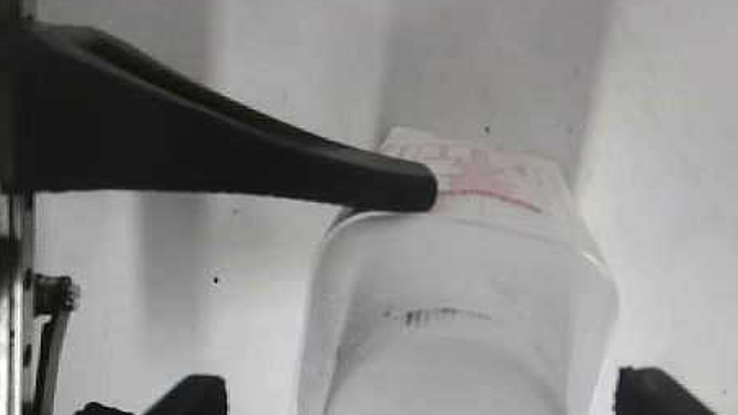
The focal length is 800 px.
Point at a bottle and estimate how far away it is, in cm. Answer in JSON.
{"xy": [461, 319], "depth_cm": 12.5}
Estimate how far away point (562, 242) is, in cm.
14.6
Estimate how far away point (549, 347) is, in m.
0.14
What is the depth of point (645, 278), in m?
0.24
